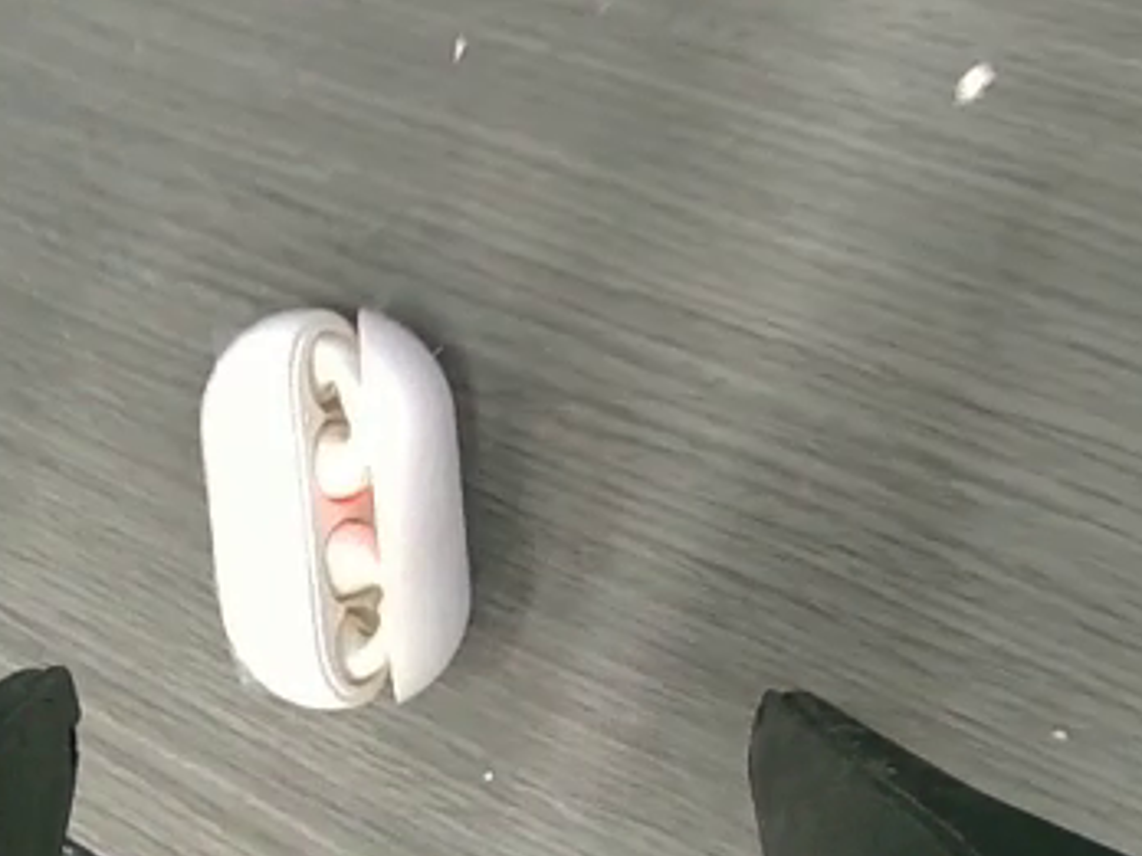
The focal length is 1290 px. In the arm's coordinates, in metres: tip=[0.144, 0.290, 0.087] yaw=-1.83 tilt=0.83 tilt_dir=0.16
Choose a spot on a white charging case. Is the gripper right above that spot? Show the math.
White charging case: pixel (329, 408)
Where the gripper would land: (596, 624)
Gap right in the picture ≈ -0.039 m
Gap up in the picture ≈ 0.036 m
Picture right, in the arm's axes = (cos(yaw), sin(yaw)) = (cos(-1.83), sin(-1.83)) = (-0.256, -0.967)
Picture up, in the arm's axes = (-sin(yaw), cos(yaw)) = (0.967, -0.256)
Move = gap right · picture right + gap up · picture up = -0.039 · (-0.256, -0.967) + 0.036 · (0.967, -0.256) = (0.045, 0.028) m
Target = tip + move = (0.144, 0.290) + (0.045, 0.028) = (0.189, 0.318) m
Length of the move = √(0.045² + 0.028²) = 0.053 m
Lined up (within 0.02 m)? 0.053 ≥ 0.02, so no
